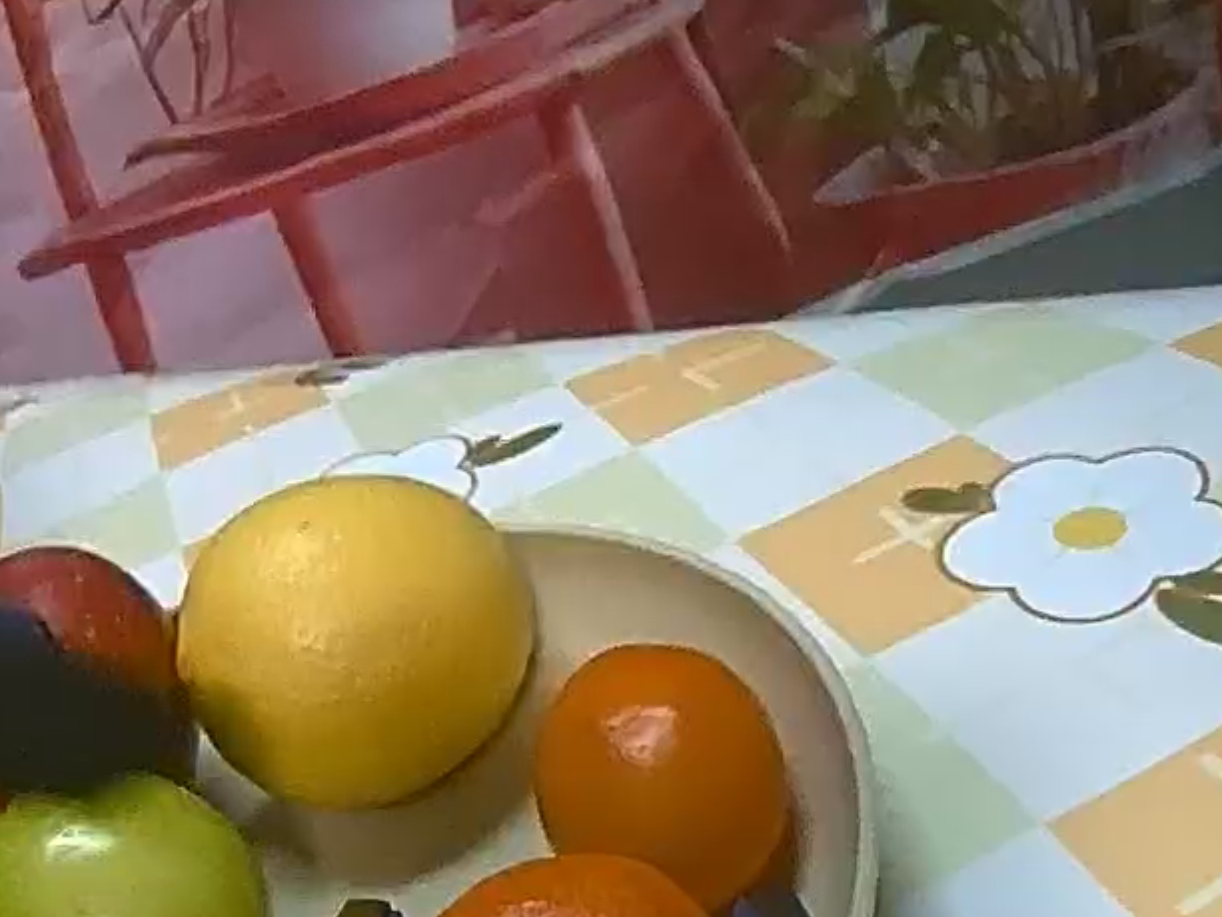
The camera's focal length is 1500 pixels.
Prompt: If this image loads line by line from the top down, which of the green fruit at 120,892 or the yellow fruit at 354,620 appears on screen first?
A) the yellow fruit
B) the green fruit
Response: A

Prompt: Would moving the green fruit at 120,892 leftward in the camera view bring it horizontally closer to the yellow fruit at 354,620?
A) no
B) yes
Response: A

Prompt: In a pixel editor, which arrow, right or left, would you hold to drag a marker placed on the yellow fruit at 354,620 over to the green fruit at 120,892?
A) left
B) right
Response: A

